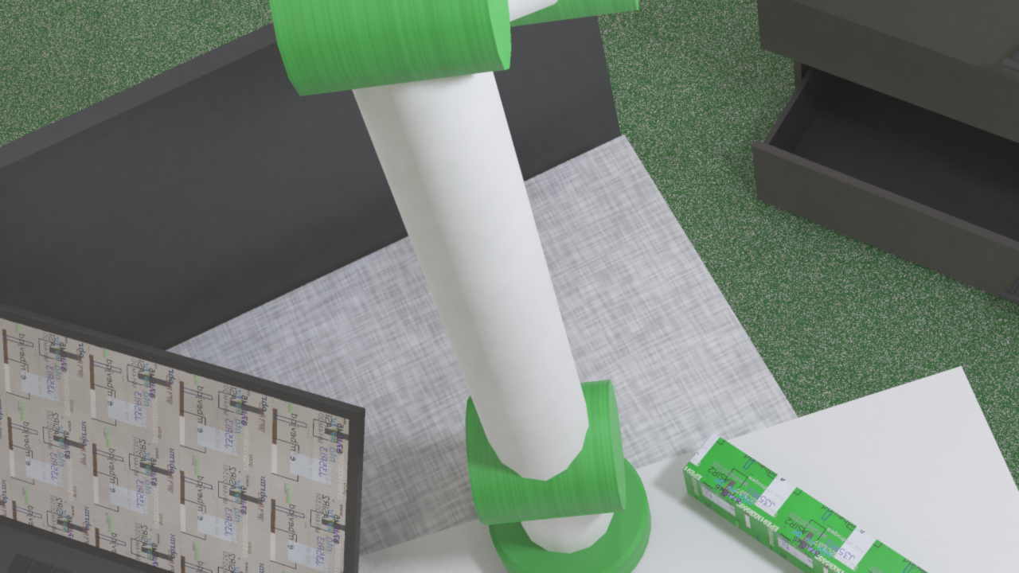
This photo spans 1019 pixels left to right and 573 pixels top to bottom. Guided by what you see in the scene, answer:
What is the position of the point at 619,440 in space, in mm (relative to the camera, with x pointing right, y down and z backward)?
(82, 115, -1405)

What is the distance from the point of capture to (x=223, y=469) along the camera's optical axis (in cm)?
145.3

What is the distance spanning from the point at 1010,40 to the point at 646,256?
545mm

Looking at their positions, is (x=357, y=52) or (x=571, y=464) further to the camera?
(x=571, y=464)

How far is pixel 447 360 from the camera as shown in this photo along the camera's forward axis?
1600 mm

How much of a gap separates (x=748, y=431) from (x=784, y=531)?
12.0 cm

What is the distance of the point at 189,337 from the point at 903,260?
118.9cm

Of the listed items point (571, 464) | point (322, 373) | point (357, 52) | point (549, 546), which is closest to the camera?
point (357, 52)

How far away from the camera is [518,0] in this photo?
101.7cm

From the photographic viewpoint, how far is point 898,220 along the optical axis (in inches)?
98.06

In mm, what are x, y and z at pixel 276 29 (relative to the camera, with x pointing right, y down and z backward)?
(-112, -124, -908)

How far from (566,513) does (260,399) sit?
245mm

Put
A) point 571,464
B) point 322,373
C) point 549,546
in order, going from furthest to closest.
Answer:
point 322,373 > point 549,546 > point 571,464

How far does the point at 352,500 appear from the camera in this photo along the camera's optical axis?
1.42 m

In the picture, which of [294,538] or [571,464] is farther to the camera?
[294,538]

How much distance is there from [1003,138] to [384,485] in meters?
1.39

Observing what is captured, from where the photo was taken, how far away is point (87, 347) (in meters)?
1.46

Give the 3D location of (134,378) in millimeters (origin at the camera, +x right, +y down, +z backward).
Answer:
(-288, 71, -1451)

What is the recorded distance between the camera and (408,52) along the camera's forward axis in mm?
914

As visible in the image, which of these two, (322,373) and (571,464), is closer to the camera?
(571,464)

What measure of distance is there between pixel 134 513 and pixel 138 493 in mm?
21

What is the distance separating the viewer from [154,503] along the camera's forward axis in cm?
149.6

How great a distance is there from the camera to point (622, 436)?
5.042 ft
